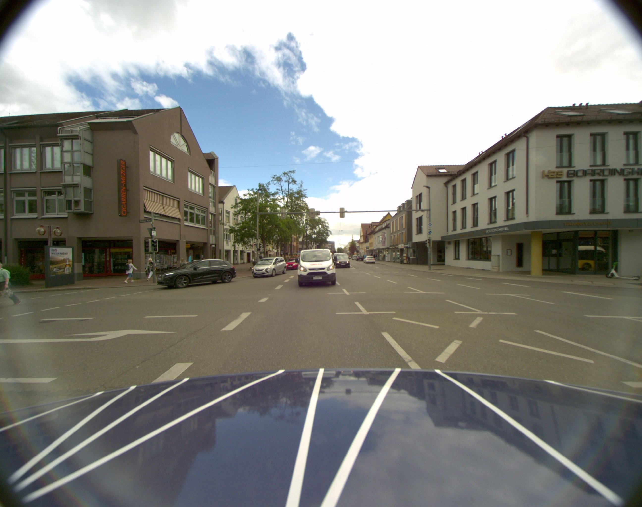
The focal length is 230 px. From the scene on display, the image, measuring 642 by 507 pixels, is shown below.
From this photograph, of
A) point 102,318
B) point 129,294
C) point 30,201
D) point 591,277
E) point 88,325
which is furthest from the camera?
point 30,201

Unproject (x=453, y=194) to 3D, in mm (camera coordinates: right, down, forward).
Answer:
(15855, -7379, 27210)

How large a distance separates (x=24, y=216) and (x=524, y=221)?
126ft

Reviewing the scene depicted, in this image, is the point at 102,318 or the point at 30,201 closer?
the point at 102,318

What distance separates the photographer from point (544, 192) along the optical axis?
51.4 ft

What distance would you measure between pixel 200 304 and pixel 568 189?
2403 centimetres

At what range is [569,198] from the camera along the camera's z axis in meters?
15.8

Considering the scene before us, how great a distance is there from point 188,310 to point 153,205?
1530 cm

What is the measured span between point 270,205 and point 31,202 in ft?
64.6

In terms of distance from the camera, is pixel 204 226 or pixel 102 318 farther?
pixel 204 226

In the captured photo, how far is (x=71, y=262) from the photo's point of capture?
15.0 metres

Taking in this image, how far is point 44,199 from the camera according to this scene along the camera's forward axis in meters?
17.6

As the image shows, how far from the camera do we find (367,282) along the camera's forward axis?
1425 cm

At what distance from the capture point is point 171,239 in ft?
66.9

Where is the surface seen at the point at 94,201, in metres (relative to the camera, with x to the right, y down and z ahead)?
(-17.28, -4.16, 17.14)

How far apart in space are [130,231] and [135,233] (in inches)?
18.4

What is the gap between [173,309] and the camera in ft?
25.6

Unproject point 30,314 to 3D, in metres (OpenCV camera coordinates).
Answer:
(-10.12, 2.03, 7.82)

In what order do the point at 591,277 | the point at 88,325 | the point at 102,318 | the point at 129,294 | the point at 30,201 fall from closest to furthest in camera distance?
the point at 88,325 → the point at 102,318 → the point at 129,294 → the point at 591,277 → the point at 30,201

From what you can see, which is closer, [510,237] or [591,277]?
[591,277]

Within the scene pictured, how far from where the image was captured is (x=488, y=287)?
1209 cm

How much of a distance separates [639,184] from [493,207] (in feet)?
26.0

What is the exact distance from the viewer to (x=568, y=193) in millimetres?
15765
